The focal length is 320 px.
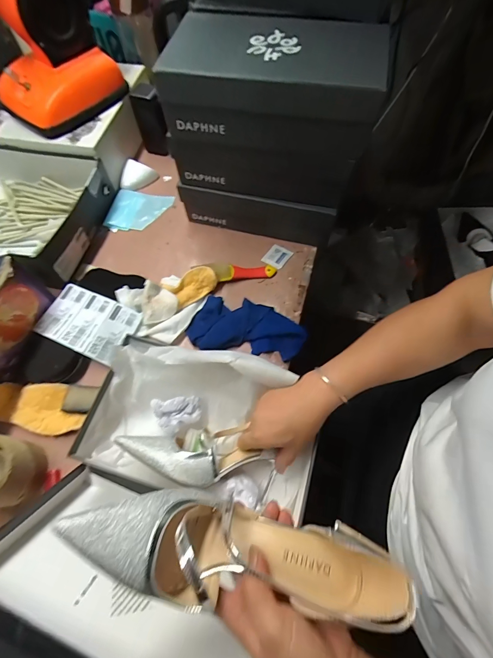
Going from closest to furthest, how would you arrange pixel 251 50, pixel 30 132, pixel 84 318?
1. pixel 251 50
2. pixel 84 318
3. pixel 30 132

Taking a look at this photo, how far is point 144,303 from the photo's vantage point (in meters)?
0.560

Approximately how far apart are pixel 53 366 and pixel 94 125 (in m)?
0.490

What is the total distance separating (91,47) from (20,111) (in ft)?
0.601

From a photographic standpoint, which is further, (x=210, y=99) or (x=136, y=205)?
(x=136, y=205)

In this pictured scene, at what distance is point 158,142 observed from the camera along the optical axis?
0.717m

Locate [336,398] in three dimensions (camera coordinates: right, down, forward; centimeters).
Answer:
(10.3, 8.0, 36.9)

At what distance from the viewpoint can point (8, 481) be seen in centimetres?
41.3

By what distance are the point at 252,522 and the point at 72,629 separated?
0.187m

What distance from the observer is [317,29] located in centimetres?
46.0

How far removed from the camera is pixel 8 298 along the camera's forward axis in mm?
478

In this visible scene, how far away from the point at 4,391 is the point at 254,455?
0.413 metres

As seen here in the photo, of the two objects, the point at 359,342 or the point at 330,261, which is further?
the point at 330,261

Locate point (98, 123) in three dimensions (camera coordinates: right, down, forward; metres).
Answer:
(-0.299, -0.414, 0.648)

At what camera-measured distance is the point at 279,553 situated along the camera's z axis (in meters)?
0.266

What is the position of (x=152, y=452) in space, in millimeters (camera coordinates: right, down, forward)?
(-121, 159, 413)

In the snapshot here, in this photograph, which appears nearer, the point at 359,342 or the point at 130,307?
the point at 359,342

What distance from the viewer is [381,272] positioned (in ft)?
3.473

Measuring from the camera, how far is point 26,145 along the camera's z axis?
63.6cm

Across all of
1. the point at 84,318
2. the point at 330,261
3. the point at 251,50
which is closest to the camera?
the point at 251,50

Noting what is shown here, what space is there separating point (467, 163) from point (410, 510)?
2.824ft

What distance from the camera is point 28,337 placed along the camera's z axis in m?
0.528

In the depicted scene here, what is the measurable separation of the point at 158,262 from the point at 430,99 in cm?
82.2
